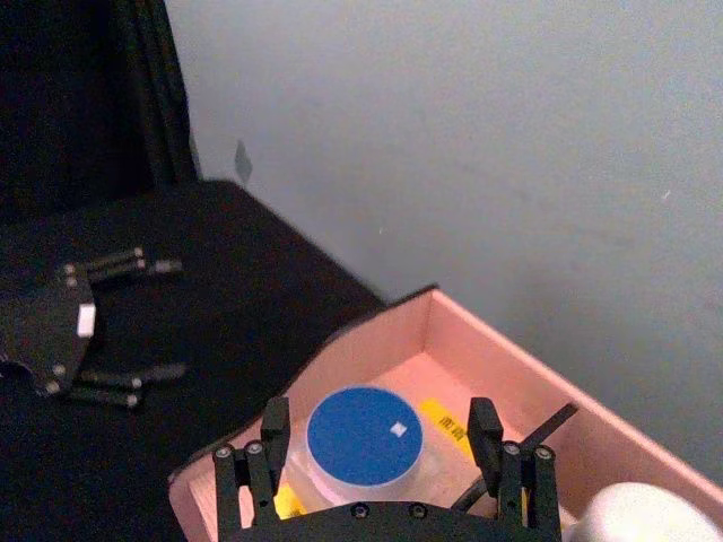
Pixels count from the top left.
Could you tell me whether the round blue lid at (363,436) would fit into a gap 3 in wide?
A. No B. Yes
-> B
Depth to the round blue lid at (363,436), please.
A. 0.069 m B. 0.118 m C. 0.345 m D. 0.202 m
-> D
